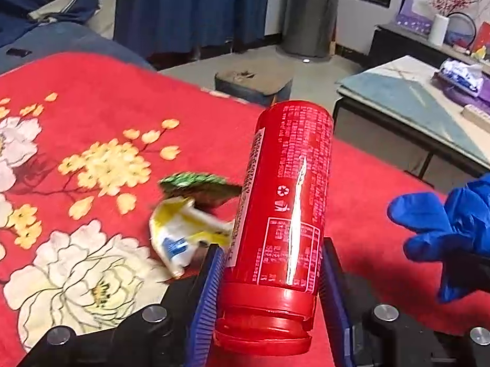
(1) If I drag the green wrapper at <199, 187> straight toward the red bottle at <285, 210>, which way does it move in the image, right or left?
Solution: Right
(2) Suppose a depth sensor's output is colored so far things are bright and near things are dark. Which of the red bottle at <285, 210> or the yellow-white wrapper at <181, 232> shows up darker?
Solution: The red bottle
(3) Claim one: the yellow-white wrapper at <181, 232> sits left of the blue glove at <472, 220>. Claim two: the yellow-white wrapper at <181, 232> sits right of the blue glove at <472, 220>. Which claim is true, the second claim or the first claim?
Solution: The first claim
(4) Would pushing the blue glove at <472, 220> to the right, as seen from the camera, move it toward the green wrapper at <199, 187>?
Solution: No
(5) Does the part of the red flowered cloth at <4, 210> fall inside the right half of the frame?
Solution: No
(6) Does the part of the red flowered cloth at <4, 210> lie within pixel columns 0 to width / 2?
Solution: Yes
